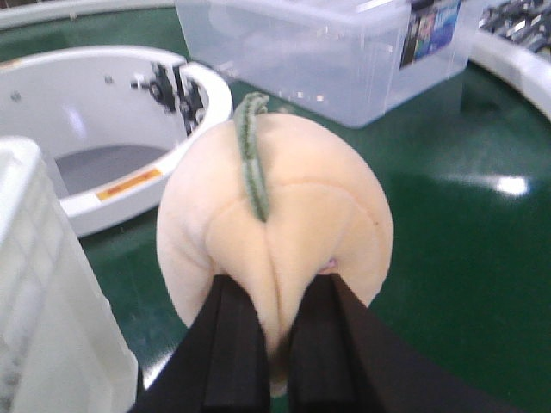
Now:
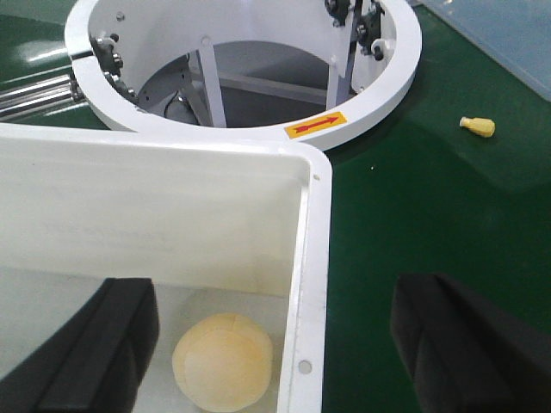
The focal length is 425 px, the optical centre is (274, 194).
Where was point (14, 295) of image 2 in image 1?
out of view
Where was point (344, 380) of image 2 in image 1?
out of view
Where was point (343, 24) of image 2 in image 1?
[173, 109]
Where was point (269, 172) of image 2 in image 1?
out of view
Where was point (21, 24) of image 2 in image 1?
out of view
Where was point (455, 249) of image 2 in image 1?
hidden
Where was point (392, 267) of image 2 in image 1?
hidden
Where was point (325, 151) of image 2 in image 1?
[148, 209]
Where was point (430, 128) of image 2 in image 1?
hidden
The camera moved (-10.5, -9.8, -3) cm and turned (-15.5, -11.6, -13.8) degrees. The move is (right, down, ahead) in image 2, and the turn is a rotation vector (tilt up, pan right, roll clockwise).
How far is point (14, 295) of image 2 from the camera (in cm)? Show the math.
Same point in image 1: out of view, so can't triangulate
Depth by eye ≈ 46.0 cm
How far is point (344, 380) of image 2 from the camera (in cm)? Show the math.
Same point in image 1: out of view, so can't triangulate
Depth by eye ≈ 40.6 cm
